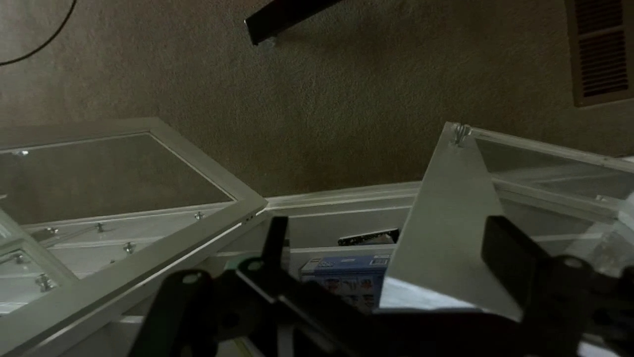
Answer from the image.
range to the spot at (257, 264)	0.12 m.
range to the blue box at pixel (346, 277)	0.73 m.
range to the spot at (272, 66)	1.19 m.
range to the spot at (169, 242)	0.82 m.
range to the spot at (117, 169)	1.53 m.
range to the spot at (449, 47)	1.00 m.
